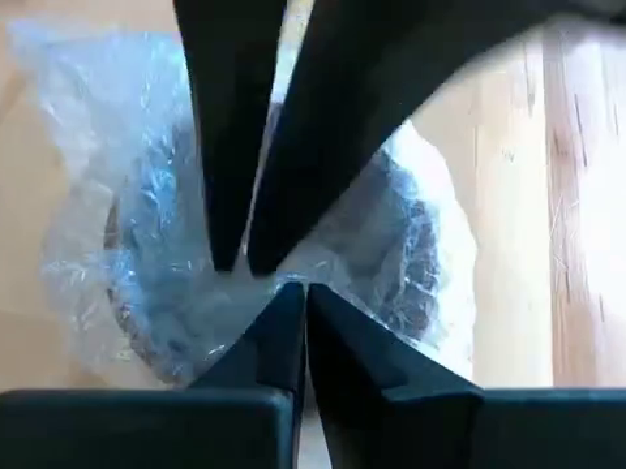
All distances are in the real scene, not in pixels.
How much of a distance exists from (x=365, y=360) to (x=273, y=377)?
0.60 inches

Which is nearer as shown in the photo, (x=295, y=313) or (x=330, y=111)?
(x=330, y=111)

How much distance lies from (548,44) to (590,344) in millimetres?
163

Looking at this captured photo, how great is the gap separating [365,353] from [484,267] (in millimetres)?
144

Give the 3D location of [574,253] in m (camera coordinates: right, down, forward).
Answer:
(0.122, 0.009, 0.207)

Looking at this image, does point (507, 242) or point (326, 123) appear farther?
point (507, 242)

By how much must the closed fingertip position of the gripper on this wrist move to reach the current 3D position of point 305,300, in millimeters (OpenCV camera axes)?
(-3, -4, -15)

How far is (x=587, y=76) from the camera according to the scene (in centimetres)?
24.3

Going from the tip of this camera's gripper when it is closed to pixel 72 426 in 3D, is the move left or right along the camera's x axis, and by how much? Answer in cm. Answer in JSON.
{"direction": "left", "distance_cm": 2.1}

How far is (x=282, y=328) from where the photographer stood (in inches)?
2.99

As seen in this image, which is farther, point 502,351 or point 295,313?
point 502,351

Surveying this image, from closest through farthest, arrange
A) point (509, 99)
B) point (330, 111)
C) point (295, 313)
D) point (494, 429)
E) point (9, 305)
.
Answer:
point (494, 429) → point (330, 111) → point (295, 313) → point (9, 305) → point (509, 99)

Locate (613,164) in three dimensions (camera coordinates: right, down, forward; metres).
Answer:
(0.153, -0.036, 0.227)

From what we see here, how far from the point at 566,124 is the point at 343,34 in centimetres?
21.7

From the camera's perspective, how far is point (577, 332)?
0.639 feet

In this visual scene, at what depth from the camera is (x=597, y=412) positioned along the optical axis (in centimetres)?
3.7

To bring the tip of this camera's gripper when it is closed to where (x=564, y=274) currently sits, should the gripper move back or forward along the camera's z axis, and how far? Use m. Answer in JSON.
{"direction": "forward", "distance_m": 0.093}

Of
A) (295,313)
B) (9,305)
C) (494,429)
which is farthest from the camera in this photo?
(9,305)

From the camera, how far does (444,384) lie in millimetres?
60

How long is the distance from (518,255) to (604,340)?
0.168 ft

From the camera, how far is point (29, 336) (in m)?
0.149

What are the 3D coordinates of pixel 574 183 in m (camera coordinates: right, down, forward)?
(0.129, -0.025, 0.219)

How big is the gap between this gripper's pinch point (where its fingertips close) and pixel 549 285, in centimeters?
13.8

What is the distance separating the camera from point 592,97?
239 mm

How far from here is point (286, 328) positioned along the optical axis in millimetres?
76

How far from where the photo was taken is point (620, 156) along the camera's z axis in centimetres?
22.9

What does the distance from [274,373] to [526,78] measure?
0.234 metres
